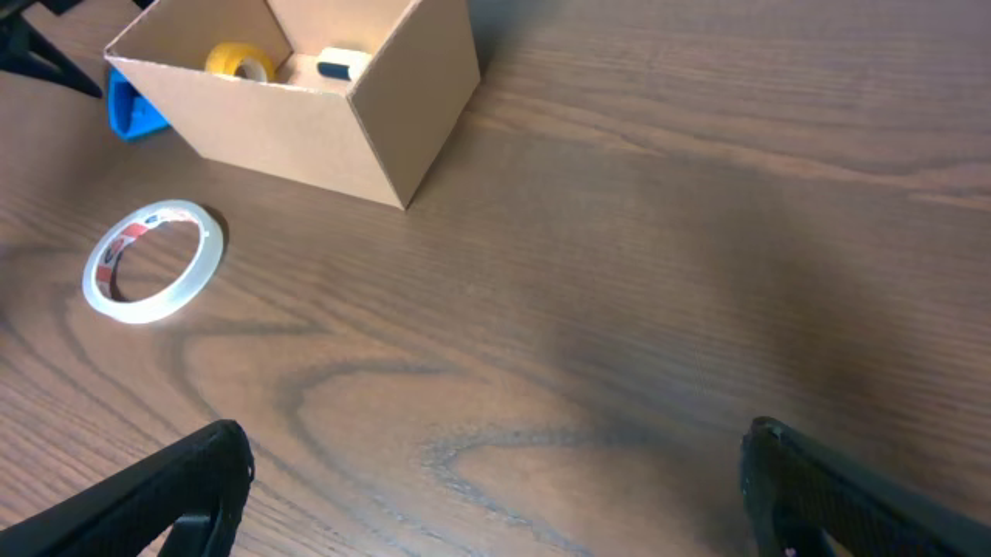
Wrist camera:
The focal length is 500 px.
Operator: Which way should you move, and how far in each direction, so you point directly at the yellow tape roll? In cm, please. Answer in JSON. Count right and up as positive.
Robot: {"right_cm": -19.8, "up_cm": 6.6}
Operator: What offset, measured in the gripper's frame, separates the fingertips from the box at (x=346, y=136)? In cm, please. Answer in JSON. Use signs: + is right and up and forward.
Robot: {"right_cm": -8.5, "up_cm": 2.4, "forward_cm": 22.4}
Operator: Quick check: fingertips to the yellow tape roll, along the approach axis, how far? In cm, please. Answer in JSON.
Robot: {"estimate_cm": 34.0}
